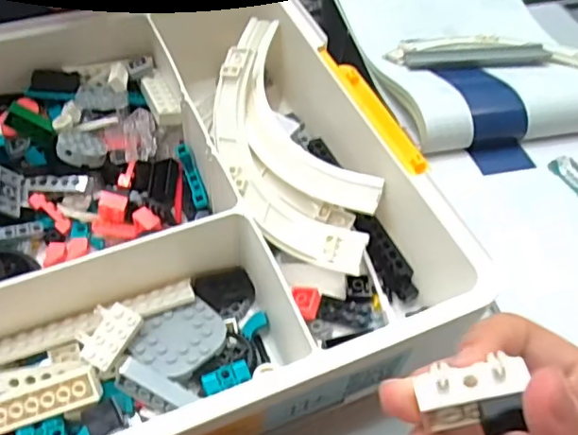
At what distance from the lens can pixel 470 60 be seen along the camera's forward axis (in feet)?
1.68

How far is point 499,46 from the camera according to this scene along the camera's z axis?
0.53 metres

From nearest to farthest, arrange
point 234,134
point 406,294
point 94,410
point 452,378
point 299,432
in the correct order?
point 452,378, point 94,410, point 299,432, point 406,294, point 234,134

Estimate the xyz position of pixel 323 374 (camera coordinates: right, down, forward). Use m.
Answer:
(0.016, 0.071, 0.260)

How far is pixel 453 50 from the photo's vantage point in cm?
52.3

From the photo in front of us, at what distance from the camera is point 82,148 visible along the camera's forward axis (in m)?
0.38

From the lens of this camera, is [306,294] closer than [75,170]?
Yes

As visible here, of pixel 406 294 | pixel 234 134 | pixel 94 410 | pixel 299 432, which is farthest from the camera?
pixel 234 134

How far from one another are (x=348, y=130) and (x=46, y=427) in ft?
0.82

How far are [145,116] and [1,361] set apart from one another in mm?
184

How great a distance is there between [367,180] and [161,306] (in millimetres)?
145

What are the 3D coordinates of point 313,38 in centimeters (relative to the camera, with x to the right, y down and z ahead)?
(1.7, -12.7, 40.9)

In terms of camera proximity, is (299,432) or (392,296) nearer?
(299,432)

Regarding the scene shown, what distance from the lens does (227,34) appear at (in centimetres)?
45.1

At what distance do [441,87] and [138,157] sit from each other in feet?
0.80

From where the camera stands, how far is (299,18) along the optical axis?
1.383 feet

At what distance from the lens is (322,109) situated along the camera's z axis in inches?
16.42

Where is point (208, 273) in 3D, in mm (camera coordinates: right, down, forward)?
(-48, 34, 343)

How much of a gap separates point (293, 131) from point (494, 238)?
166 mm

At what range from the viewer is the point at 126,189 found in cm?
38.7

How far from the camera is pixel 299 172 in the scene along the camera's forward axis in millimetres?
374

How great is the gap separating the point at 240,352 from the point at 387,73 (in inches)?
11.48

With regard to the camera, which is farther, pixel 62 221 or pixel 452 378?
pixel 62 221
